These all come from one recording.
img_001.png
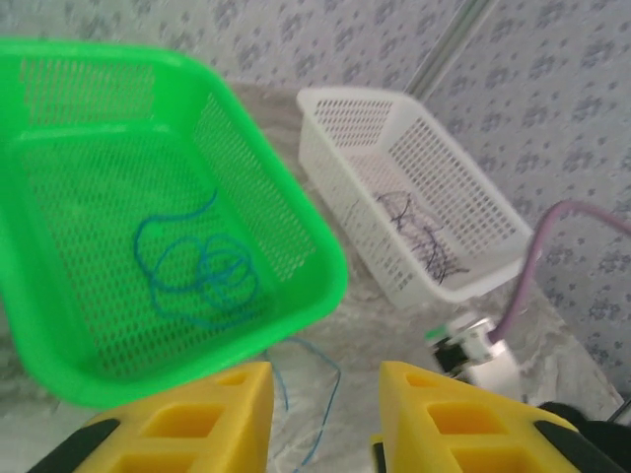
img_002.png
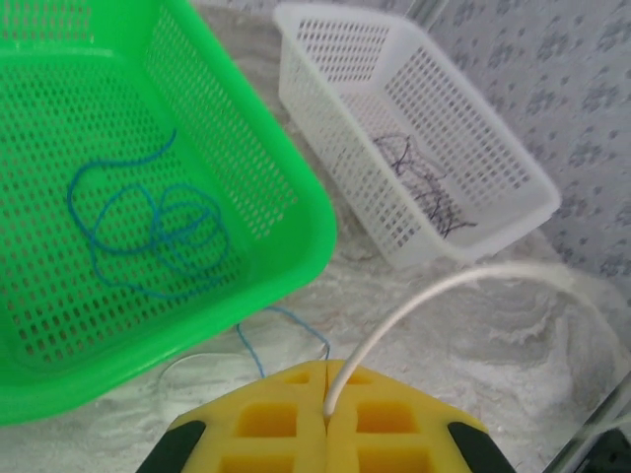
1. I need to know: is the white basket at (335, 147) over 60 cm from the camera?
No
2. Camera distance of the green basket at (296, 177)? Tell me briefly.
Depth: 31.3 cm.
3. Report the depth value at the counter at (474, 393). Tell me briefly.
Around 39.9 cm.
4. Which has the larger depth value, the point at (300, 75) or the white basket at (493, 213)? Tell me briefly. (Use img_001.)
The point at (300, 75) is the more distant one.
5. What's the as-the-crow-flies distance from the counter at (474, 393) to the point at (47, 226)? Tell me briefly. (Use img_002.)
Roughly 42.2 cm in a straight line.
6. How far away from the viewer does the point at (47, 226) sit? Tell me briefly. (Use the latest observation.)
Around 29.7 cm.
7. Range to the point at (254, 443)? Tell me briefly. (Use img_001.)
The point at (254, 443) sits about 7.4 cm away.
